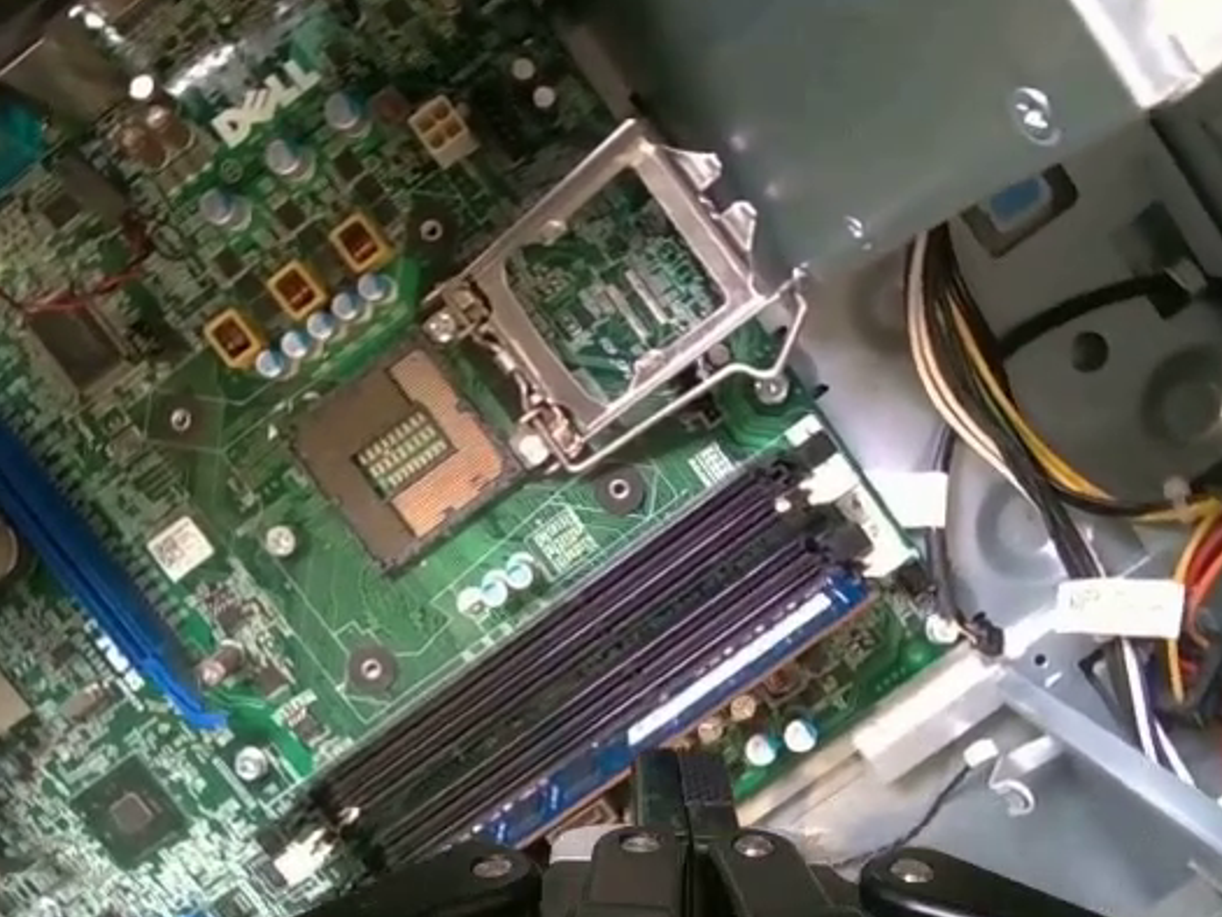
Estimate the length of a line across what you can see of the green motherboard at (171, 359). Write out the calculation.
True size ≈ 15.7 cm
Edges: (2, 190), (472, 661)
Apparent size = sqrt((472 - 2)^2 + (661 - 190)^2) = 665 px
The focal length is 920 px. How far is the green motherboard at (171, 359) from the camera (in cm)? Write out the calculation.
Depth = focal length * true size / apparent size = 920 * 15.7 / 665 = 21.7 cm
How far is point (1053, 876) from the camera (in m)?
0.25
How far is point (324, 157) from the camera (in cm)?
21.4
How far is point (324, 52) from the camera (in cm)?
21.1
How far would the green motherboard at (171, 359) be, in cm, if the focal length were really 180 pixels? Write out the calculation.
Depth = focal length * true size / apparent size = 180 * 15.7 / 665 = 4.2 cm
